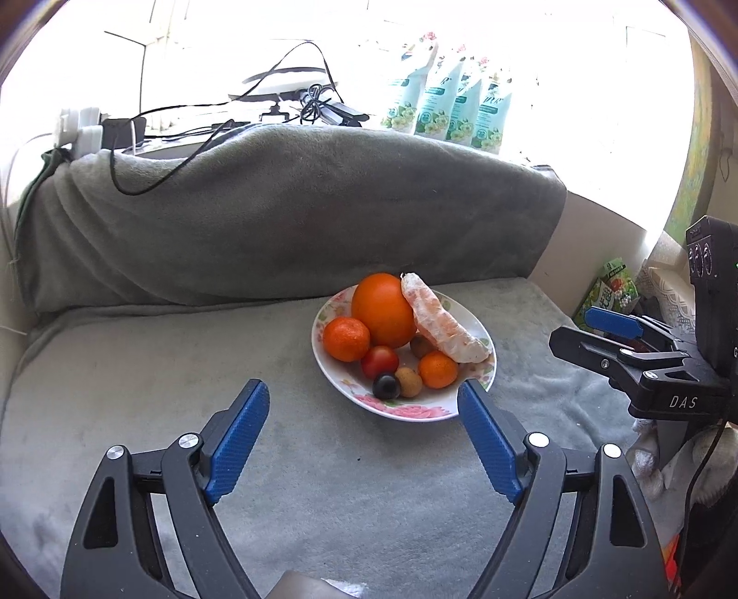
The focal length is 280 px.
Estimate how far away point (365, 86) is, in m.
0.43
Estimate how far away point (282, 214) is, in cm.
25.1
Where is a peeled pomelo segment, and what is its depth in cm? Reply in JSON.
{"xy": [443, 325], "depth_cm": 23.0}
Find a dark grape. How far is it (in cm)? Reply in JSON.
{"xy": [386, 386], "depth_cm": 21.9}
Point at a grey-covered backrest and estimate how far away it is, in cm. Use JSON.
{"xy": [286, 217], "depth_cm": 25.5}
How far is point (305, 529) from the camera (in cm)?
14.6
